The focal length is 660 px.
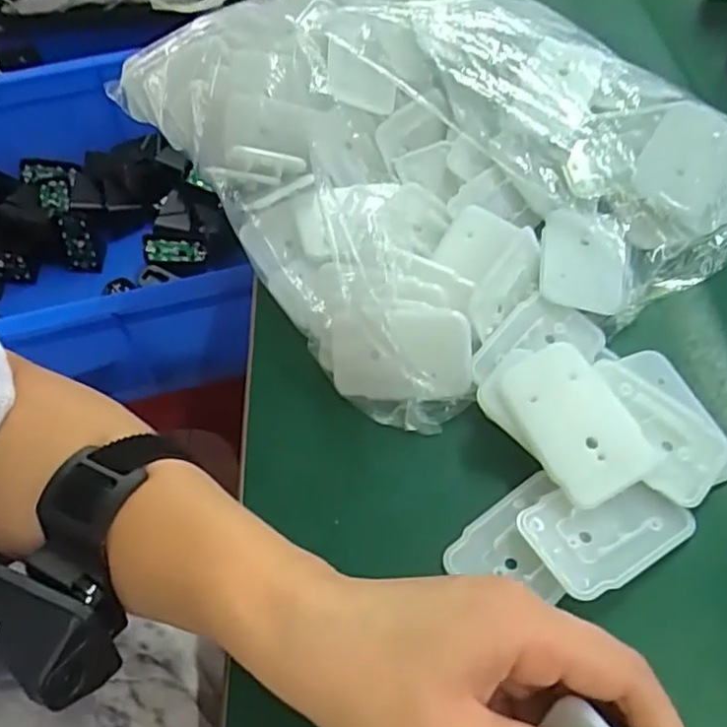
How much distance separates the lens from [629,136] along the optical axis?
35.0 centimetres

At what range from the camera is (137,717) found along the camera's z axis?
0.29m

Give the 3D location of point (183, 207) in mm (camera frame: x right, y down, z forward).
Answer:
(-197, -171, 718)

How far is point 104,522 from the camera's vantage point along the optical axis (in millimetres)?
241

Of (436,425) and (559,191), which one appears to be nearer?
(436,425)

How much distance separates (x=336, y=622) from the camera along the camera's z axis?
0.20m

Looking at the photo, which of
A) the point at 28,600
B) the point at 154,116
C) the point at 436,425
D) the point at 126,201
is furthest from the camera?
the point at 126,201

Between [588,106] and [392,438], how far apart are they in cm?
21.1

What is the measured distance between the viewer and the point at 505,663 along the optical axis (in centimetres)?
18.8

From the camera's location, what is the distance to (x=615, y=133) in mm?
352

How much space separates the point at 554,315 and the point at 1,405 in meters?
0.25

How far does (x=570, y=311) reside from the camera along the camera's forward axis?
0.32 m

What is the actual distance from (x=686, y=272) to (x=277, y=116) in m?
0.24

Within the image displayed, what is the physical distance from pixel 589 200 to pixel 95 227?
56.0 cm

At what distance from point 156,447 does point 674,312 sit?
0.26 m

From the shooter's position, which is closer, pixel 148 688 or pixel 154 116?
pixel 148 688

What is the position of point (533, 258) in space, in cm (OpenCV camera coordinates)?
(8.8, -5.4, 33.6)

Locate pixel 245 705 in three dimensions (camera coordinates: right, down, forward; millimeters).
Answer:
(-45, 130, 250)

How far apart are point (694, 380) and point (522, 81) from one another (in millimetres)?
185

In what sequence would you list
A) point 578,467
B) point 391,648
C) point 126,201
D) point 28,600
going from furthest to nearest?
point 126,201 > point 578,467 > point 28,600 > point 391,648

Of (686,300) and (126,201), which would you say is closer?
(686,300)

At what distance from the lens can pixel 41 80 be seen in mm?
702

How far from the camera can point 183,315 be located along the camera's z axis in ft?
1.82
